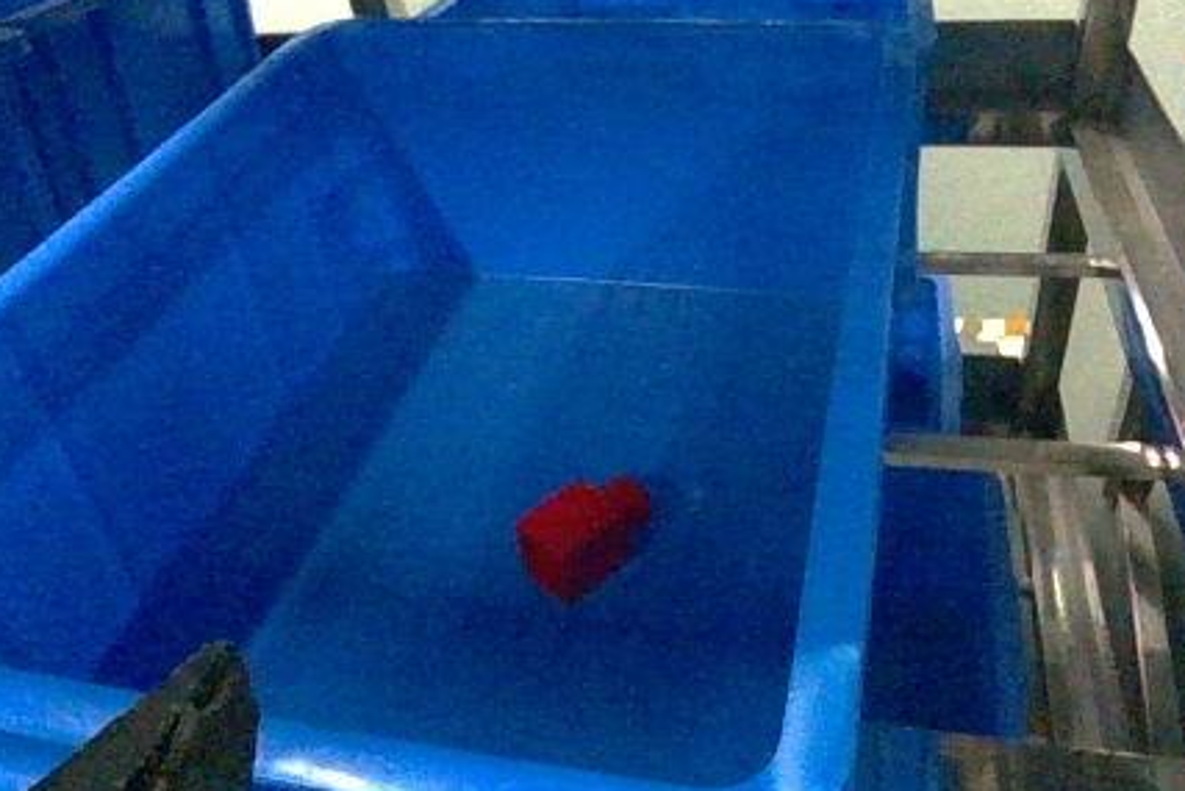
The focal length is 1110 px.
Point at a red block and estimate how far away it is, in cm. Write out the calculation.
Position in the image: (578, 537)
Opposite edges: (532, 571), (645, 490)
Span in pixels = √((645 - 532)² + (571 - 490)²) = 139 px
Actual span ≈ 6.1 cm
Depth = focal length · actual span / span in pixels = 1110 · 6.1 / 139 = 48.7 cm
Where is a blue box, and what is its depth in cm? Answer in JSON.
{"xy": [453, 273], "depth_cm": 69.2}
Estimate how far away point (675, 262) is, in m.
0.655
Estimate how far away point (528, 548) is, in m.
0.474
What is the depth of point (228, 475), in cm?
54.6
